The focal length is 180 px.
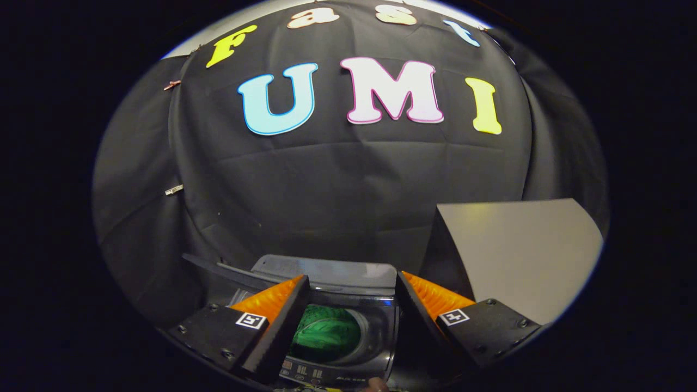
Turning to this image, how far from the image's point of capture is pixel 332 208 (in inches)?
26.55

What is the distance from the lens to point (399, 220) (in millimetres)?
699

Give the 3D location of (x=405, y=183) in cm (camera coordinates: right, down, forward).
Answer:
(19.4, -8.5, 62.9)

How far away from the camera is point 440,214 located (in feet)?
0.69

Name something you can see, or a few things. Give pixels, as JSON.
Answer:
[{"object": "green clothes", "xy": [325, 332]}, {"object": "big box", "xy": [517, 250]}, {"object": "lid", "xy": [326, 269]}, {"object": "washing machine", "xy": [337, 370]}]

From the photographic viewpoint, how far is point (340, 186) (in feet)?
2.09

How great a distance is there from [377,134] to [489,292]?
1.891 feet

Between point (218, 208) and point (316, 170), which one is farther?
point (218, 208)

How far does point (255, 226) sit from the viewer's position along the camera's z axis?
712 millimetres

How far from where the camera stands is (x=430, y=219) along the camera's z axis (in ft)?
2.29

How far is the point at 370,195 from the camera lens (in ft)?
2.14

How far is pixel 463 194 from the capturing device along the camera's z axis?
2.072 ft

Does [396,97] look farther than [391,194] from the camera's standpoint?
No

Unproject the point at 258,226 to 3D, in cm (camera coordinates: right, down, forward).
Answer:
(-41.8, 11.6, 71.2)

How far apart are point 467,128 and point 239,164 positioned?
35.18 inches

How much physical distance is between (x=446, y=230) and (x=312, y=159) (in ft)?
1.70

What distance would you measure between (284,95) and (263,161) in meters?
0.29

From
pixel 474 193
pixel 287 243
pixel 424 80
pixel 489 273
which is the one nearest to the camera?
pixel 489 273
